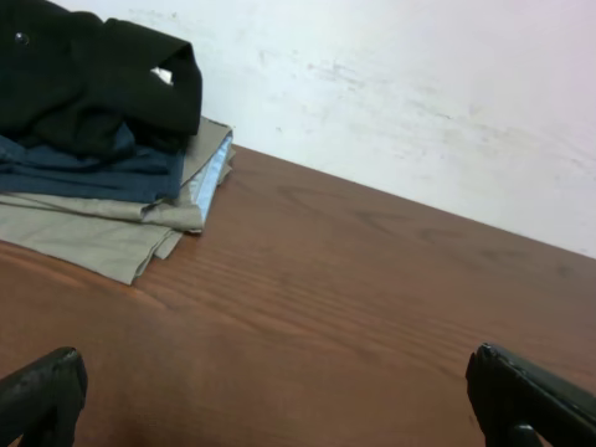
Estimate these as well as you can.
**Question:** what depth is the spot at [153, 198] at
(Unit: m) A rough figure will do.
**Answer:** 0.36m

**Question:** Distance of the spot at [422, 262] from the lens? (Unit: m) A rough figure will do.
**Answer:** 0.50m

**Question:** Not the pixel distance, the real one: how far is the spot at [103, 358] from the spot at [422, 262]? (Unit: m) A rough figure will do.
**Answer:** 0.37m

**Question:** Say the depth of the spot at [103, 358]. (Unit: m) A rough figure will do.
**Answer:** 0.26m

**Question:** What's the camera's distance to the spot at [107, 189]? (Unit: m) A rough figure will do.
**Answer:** 0.35m

